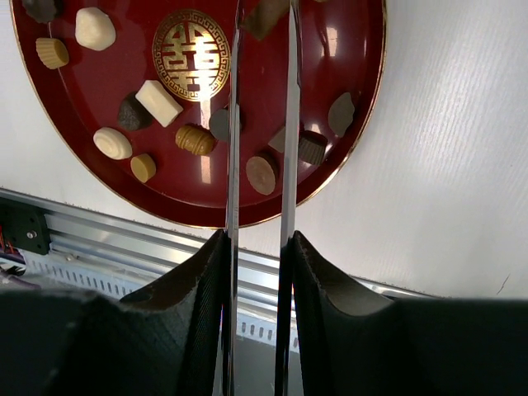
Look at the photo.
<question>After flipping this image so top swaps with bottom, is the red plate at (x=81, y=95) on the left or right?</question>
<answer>Left</answer>
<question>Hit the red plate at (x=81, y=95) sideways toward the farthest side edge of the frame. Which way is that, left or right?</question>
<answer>Right</answer>
